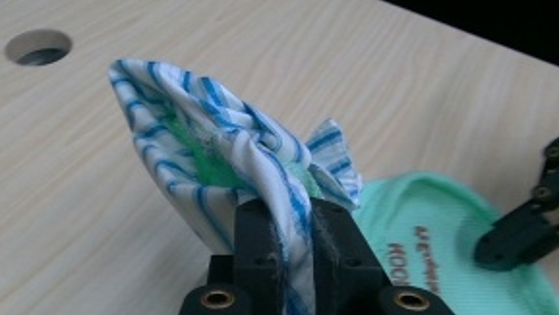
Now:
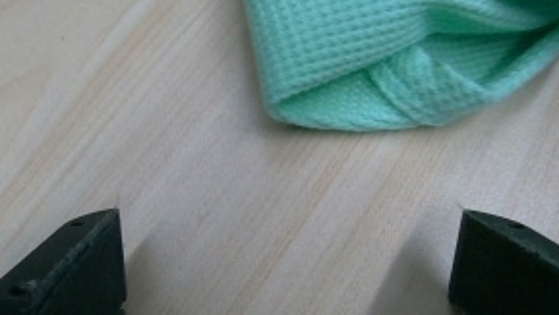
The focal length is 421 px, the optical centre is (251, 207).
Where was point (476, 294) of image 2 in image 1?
on the gripper
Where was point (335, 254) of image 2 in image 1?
out of view
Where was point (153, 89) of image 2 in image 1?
out of view
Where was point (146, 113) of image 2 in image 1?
out of view
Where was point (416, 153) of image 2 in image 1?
out of view
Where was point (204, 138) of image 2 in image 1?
out of view
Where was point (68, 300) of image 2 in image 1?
on the gripper
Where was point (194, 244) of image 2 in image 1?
out of view
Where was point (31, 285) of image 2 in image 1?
on the gripper
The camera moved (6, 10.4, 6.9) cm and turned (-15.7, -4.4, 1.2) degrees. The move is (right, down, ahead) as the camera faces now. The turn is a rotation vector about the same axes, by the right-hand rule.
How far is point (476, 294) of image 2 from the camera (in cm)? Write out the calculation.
In image 1: it moves with the camera, so can't triangulate
Depth by eye ≈ 8.4 cm
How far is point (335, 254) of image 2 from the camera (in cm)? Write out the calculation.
In image 1: out of view, so can't triangulate
Depth by eye ≈ 10.7 cm
